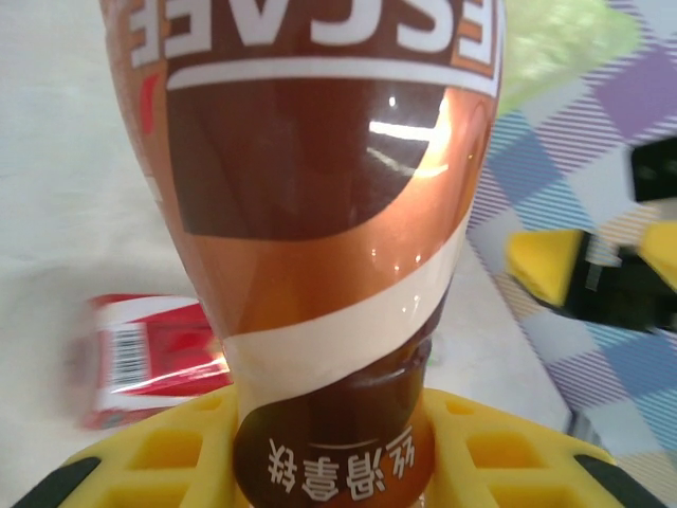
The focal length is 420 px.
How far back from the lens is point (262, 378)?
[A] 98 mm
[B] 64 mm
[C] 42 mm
B
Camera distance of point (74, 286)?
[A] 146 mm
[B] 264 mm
B
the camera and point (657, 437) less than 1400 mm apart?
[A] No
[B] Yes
B
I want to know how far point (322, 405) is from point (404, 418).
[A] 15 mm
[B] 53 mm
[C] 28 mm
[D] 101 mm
A
